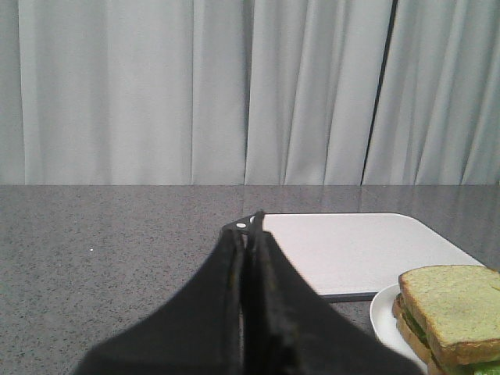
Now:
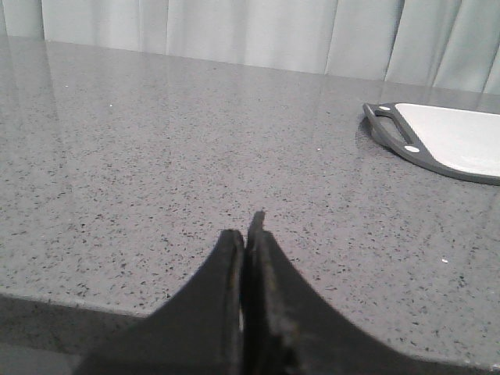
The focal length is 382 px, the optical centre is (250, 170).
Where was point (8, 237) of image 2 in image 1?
out of view
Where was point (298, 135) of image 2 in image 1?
[162, 277]
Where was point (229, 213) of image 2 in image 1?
out of view
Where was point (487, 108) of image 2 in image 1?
[325, 204]
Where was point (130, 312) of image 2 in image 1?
out of view
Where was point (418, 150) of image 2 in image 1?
hidden
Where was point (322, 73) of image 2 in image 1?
[188, 184]
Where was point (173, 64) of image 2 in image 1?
[32, 197]
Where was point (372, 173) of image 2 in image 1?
hidden
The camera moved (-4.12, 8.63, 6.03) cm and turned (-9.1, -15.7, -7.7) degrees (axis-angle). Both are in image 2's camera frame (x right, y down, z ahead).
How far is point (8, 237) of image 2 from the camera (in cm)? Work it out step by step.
In image 1: out of view, so can't triangulate
Depth ≈ 23.1 cm
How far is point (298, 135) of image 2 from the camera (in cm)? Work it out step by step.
In image 1: (162, 277)
Lens distortion: small
Corrected for the turn = (162, 277) rotated by (9.1, 15.7, 7.7) degrees = (260, 207)
Shift in y = 207 - 135 = 72 px
Pixels from centre = 207 - 170 = 37 px
Depth = (focal length · move down - pixels from centre · move ahead) / shift = (382 · 8.63 - 37 · 6.03) / 72 = (3296.66 - 223.11) / 72 = 3073.55 / 72 = 42.7 cm
